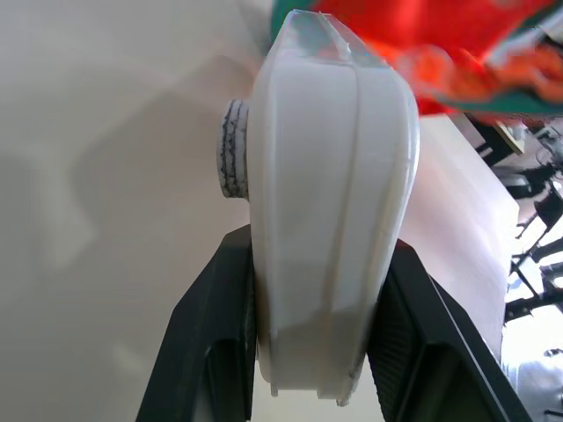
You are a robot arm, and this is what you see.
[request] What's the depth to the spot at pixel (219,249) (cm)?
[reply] The camera is 7.5 cm from the spot at pixel (219,249).
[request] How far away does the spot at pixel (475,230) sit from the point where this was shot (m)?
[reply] It's 0.400 m away.
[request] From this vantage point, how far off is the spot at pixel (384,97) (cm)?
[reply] It's 6.0 cm away.
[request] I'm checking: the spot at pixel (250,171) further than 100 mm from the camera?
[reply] No
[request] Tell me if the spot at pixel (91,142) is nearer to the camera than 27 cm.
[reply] Yes
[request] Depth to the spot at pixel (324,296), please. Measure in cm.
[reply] 6.5 cm.
